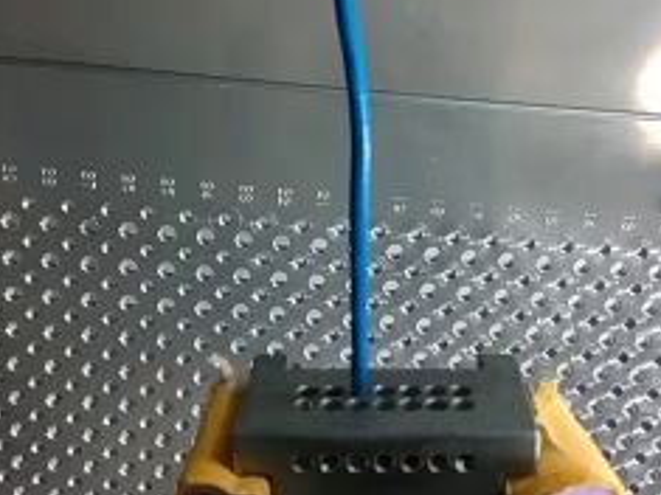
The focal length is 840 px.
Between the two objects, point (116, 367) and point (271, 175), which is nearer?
point (271, 175)

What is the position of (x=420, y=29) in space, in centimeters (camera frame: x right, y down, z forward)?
(4.4, -10.6, 41.7)

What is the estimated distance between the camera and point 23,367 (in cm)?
47.1

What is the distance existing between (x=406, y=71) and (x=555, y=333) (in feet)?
0.528

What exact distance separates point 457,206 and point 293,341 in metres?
0.115

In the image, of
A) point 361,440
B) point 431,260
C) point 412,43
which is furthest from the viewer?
point 431,260

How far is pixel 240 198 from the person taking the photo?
0.443 metres

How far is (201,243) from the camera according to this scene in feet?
1.476

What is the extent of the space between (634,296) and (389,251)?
13.4 cm

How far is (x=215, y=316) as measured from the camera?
460 mm

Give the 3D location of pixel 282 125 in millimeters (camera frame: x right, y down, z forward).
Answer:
(-24, -61, 432)

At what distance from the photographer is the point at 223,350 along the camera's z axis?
1.525 feet

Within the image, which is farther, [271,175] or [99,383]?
[99,383]

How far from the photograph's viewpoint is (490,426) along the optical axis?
0.111 m

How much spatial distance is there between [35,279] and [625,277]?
0.315 meters

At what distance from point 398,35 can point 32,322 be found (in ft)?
0.805

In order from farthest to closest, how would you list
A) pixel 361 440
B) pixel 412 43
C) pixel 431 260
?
pixel 431 260 → pixel 412 43 → pixel 361 440

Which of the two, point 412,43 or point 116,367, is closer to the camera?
point 412,43

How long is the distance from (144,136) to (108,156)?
0.071 feet

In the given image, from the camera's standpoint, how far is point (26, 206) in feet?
1.469

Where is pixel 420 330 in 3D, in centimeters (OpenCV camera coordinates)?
(4.9, 4.5, 45.8)

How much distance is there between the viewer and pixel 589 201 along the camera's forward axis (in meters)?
0.435

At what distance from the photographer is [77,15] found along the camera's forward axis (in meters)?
0.423
